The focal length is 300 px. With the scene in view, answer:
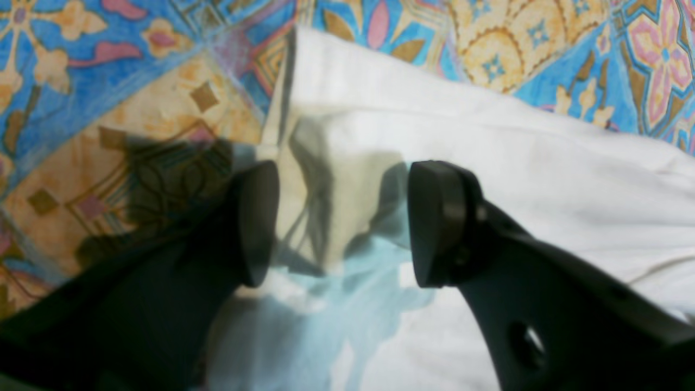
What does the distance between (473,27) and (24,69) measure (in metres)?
0.17

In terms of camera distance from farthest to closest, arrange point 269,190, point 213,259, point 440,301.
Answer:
point 440,301
point 269,190
point 213,259

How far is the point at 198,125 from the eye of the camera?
108 millimetres

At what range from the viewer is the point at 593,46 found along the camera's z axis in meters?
0.15

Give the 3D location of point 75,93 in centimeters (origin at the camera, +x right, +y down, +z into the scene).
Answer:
(-9.2, -3.5, 9.6)

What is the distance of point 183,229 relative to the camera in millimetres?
72

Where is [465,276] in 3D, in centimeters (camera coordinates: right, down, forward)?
(3.4, 2.3, 8.8)

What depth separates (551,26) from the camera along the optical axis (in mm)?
142

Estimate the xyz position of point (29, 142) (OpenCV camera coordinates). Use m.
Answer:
(-0.107, -0.019, 0.096)

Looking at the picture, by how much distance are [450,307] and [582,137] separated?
0.11 m

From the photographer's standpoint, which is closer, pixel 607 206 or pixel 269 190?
pixel 269 190

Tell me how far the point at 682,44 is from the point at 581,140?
0.11 meters

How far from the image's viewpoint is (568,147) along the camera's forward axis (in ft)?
0.45

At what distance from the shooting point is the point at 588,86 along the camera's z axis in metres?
0.16

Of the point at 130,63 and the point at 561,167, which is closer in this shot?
the point at 130,63

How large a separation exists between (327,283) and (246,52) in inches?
3.61

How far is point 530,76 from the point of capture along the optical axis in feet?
0.47

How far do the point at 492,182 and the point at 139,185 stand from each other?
141mm

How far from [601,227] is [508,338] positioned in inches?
4.71

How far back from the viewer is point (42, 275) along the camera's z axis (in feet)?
0.34

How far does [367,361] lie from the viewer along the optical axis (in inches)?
5.17

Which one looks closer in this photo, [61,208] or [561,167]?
[61,208]

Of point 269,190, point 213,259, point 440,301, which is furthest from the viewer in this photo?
point 440,301
